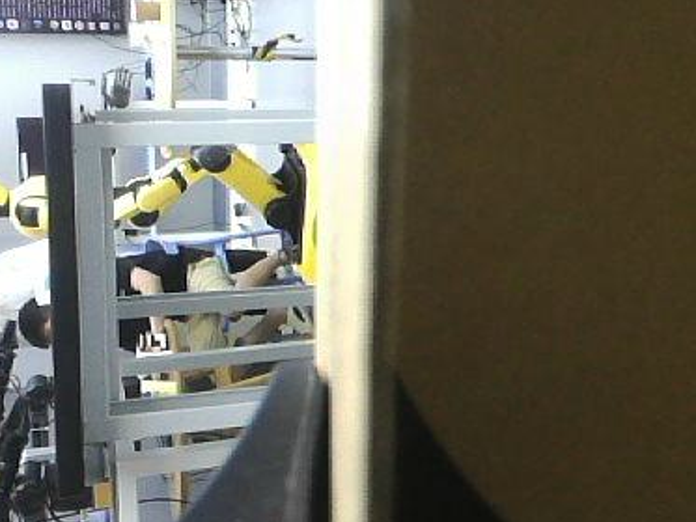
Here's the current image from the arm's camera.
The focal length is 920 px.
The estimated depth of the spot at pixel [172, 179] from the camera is 3.09 metres.
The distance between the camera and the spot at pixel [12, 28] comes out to 4.83 metres.
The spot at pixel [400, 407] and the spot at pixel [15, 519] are 2.00 metres apart.
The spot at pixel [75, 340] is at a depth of 1.71 metres.
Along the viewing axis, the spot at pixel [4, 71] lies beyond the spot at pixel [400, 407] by 4.78 metres.
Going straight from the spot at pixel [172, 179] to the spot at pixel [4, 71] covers 2.31 metres.
